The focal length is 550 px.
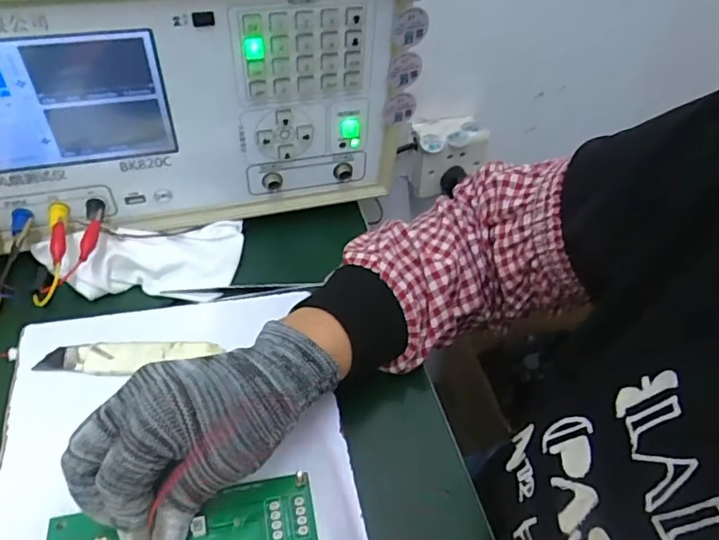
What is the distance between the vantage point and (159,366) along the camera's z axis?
26.9 cm

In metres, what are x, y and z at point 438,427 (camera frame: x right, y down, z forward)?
(0.057, 0.114, 0.398)

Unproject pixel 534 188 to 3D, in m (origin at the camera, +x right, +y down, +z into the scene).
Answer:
(0.113, -0.053, 0.356)

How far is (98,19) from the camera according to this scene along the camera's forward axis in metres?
0.324

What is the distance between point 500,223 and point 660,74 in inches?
19.56

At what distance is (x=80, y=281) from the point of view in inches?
15.68

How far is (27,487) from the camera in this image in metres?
0.300

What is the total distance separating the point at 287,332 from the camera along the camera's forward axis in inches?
12.33

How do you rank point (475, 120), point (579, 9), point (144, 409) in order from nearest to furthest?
point (144, 409) → point (579, 9) → point (475, 120)

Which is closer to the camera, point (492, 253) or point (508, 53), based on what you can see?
point (492, 253)

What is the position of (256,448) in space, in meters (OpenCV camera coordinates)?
(-0.051, 0.088, 0.273)

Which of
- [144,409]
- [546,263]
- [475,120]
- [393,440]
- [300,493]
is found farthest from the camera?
[475,120]

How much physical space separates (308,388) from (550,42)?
525 millimetres

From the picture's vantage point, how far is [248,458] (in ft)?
0.887

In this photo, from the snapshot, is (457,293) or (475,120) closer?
(457,293)

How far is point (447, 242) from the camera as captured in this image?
376mm

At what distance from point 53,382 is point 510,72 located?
568 millimetres

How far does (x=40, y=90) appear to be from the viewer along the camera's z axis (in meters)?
0.345

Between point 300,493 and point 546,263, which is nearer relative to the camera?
point 300,493

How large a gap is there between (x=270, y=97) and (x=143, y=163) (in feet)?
0.344

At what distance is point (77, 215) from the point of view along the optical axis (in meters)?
0.412

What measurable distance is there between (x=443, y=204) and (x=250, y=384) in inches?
7.87

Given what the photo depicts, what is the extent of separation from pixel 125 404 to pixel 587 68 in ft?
2.132
